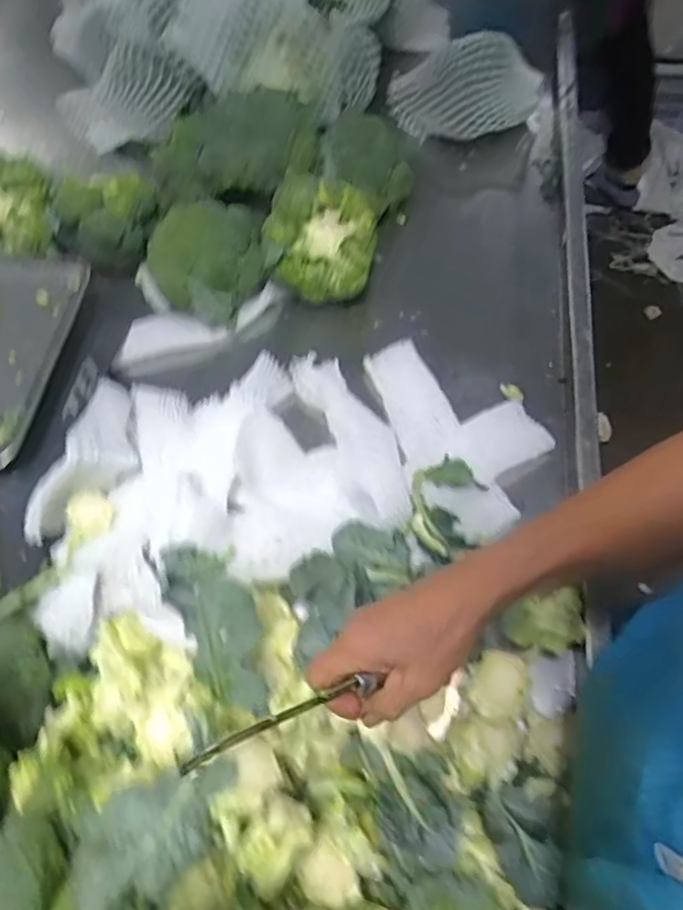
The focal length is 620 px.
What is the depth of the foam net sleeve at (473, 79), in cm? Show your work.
Endpoints: (392, 117), (540, 72)
True size ≈ 20.8 cm
Apparent size = √((540 - 392)² + (117 - 72)²) = 155 px
Distance = focal length · true size / apparent size = 620 · 20.8 / 155 = 83.2 cm
